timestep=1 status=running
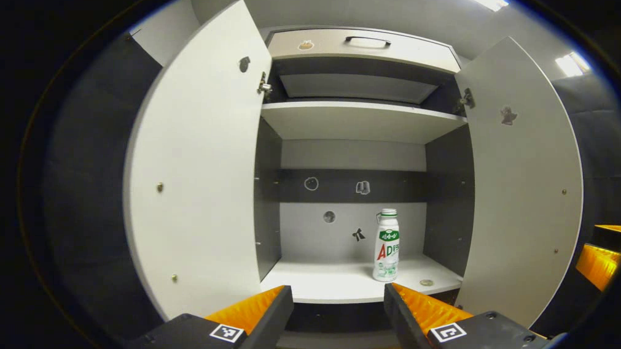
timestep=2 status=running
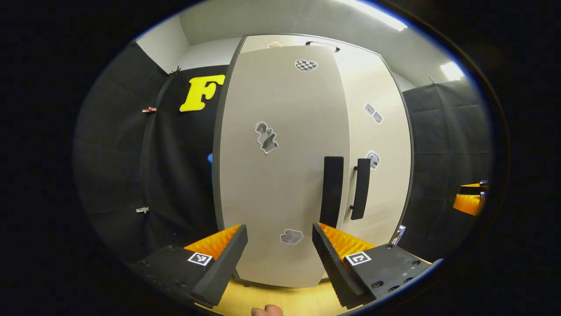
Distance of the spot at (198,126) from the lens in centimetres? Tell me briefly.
Depth: 74.2 cm.
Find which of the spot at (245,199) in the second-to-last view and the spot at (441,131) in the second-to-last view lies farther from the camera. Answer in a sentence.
The spot at (441,131) in the second-to-last view is more distant.
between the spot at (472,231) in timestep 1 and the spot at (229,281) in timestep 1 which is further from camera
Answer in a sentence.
The spot at (472,231) in timestep 1 is more distant.
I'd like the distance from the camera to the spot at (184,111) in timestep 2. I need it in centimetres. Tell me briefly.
71.5 cm or so.
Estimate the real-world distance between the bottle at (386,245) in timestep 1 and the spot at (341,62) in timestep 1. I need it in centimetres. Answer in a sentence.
My estimate is 53.2 cm.
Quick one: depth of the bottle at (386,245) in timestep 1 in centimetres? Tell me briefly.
Roughly 41.2 cm from the viewpoint.
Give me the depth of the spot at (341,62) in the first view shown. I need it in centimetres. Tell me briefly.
42.4 cm.
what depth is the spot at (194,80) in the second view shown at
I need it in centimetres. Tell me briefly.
Around 73.3 cm.
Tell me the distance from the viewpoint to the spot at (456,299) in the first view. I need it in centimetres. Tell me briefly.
Roughly 29.2 cm.
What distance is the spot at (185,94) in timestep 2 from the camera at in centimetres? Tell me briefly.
Roughly 71.5 cm.
